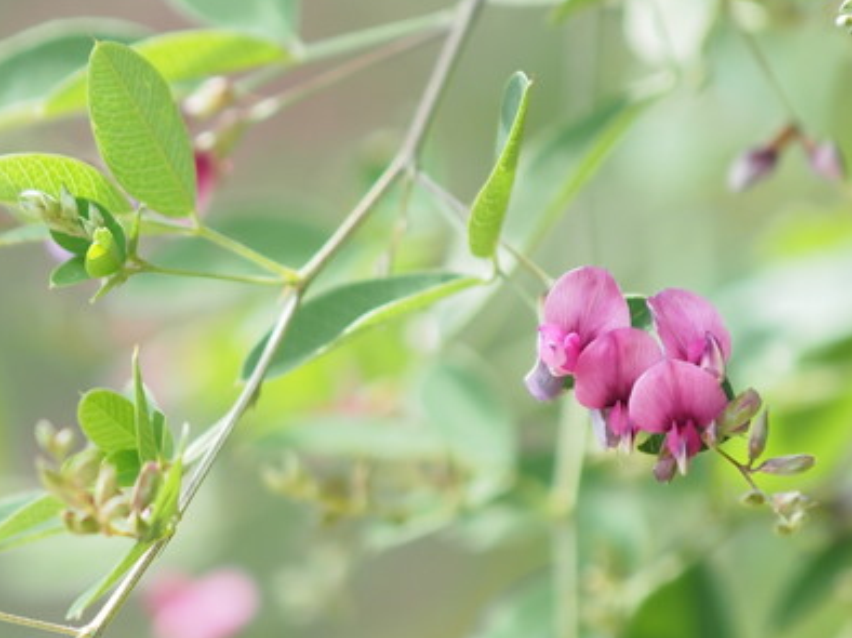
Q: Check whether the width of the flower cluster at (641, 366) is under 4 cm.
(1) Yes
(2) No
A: (1)
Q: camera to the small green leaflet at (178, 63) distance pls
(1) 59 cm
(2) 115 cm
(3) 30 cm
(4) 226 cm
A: (3)
